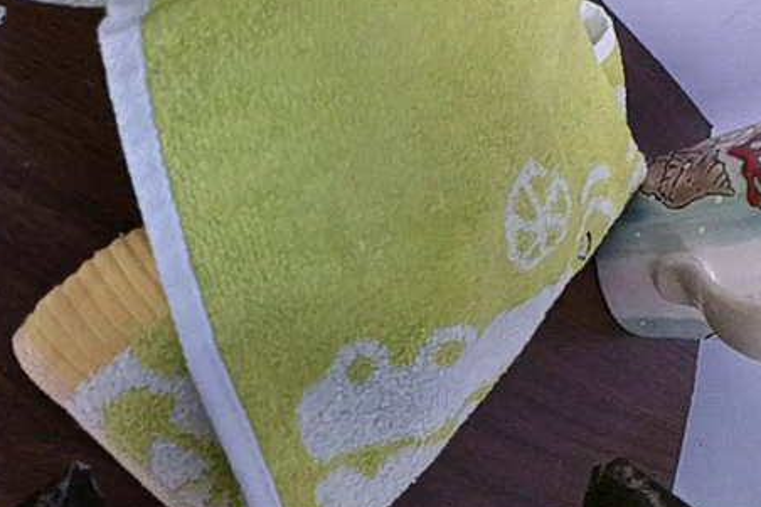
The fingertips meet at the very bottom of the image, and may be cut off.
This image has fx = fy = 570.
Input: Tell me the gap between the fingertips and the towel at (366, 76).
(A) 81 mm
(B) 45 mm
(C) 25 mm
Output: A
Input: Tool tip moves 100 mm along its heading. Still short of the patterned mug at (739, 245) afterwards?
(A) Yes
(B) No
Output: B
Input: Find the gripper displacement, left-right and up-down in the camera view, that aligns it with the patterned mug at (739, 245).
(A) right by 125 mm, up by 14 mm
(B) left by 125 mm, up by 14 mm
Output: A
